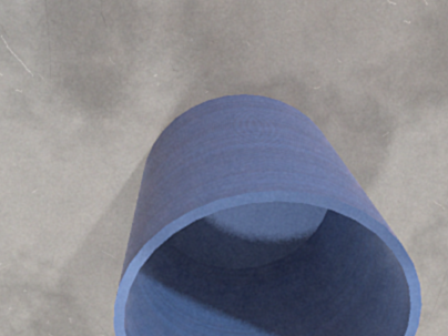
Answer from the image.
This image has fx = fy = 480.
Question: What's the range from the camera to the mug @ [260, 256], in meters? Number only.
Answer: 0.228

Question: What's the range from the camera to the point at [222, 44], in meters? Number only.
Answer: 0.189

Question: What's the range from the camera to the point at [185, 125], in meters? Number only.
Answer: 0.183

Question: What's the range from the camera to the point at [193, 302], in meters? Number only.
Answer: 0.198

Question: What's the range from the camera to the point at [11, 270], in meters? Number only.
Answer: 0.227

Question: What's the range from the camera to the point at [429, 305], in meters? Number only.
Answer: 0.251

